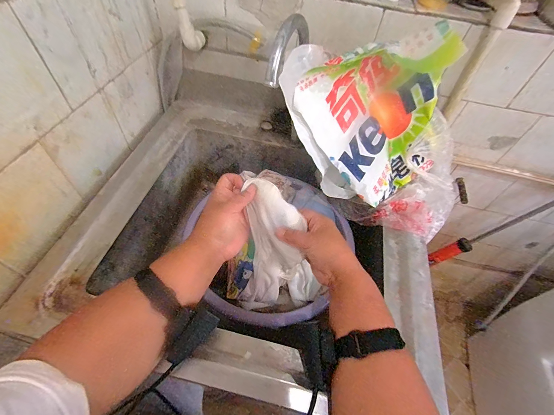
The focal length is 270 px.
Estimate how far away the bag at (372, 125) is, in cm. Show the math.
Opposite edges: (375, 43), (375, 207)
Real size ≈ 29.1 cm
Size in the image = 207 − 43 = 164 px
Distance = focal length × real size / size in the image = 270 × 29.1 / 164 = 47.9 cm
